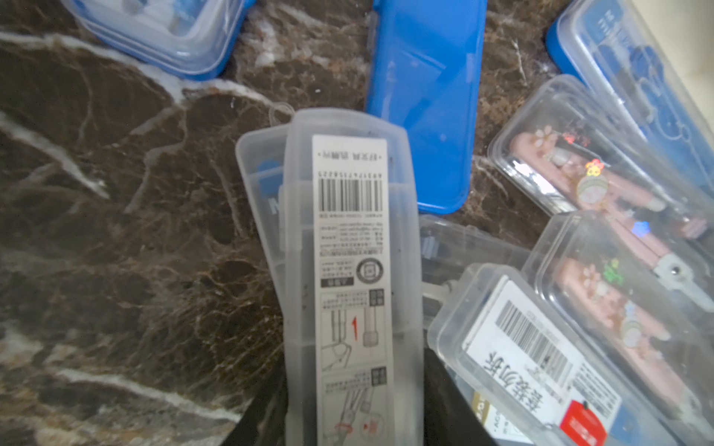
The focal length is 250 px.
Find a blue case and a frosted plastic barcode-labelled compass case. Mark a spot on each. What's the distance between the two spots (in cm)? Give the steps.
Blue case: at (430, 34), depth ≈ 11.0 cm
Frosted plastic barcode-labelled compass case: at (338, 126), depth ≈ 7.8 cm
Gap across the image ≈ 6.2 cm
Depth gap = 11.0 - 7.8 = 3.2 cm
Straight-line distance = √(gap across the image² + depth gap²) = √(6.2² + 3.2²) = 7.0 cm
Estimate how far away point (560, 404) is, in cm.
9.4
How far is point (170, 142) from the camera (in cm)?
9.9
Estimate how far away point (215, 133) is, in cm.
10.3
